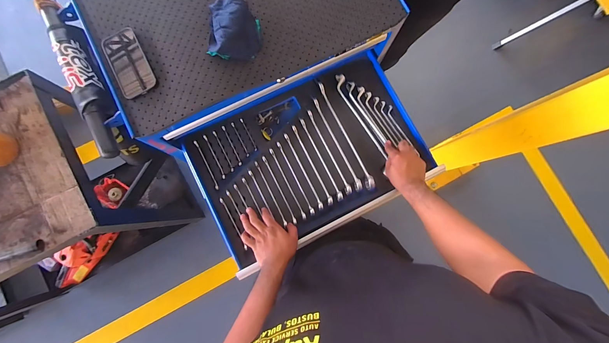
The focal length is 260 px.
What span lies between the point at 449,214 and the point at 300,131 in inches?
16.03

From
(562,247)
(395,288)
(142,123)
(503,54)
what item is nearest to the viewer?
(395,288)

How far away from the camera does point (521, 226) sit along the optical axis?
1600 mm

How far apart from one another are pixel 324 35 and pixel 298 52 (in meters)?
0.07

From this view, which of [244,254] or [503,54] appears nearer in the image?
[244,254]

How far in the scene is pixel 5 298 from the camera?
51.35 inches

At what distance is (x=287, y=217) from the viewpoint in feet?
2.27

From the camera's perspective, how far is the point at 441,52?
1.67 meters

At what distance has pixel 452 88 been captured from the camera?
5.622ft

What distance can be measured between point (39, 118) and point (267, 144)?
0.62 meters

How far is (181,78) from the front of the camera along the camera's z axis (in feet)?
1.81

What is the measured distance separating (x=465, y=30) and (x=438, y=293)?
1.83 m

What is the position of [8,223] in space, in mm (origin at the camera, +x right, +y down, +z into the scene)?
(-756, 133, 671)

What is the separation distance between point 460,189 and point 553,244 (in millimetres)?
555

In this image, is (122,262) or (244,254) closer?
(244,254)

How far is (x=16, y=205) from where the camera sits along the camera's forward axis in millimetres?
684

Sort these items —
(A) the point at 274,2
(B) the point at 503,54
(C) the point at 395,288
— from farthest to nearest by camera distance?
(B) the point at 503,54
(A) the point at 274,2
(C) the point at 395,288

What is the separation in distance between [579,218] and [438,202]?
5.375 ft

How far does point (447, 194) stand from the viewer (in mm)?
1764

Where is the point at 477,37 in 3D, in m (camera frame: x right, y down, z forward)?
(1.071, -0.825, 1.625)

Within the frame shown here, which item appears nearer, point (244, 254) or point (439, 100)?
point (244, 254)

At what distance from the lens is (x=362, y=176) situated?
713mm

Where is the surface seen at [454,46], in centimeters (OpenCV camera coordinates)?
(93.1, -77.6, 163.4)
